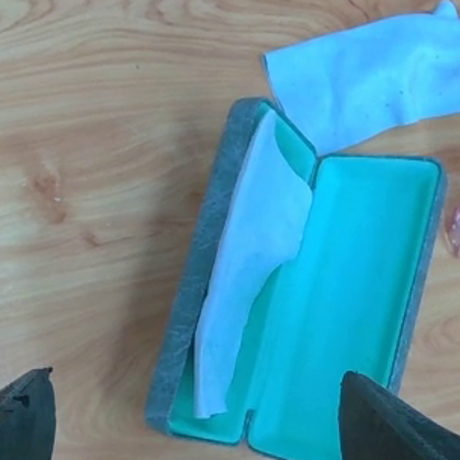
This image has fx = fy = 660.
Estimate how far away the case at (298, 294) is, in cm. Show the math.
True size ≈ 15.9 cm
Edges: (256, 450), (338, 154)
Size in pixels = √((338 − 256)² + (450 − 154)²) = 307 px
Depth = focal length × true size / size in pixels = 660 × 15.9 / 307 = 34.2 cm
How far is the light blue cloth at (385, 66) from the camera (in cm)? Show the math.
True size ≈ 5.9 cm
Edges: (372, 22), (402, 124)
Size in pixels = √((402 − 372)² + (124 − 22)²) = 106 px
Depth = focal length × true size / size in pixels = 660 × 5.9 / 106 = 36.7 cm
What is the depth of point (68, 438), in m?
0.328
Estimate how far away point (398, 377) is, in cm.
30.6
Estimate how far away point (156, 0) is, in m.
0.350
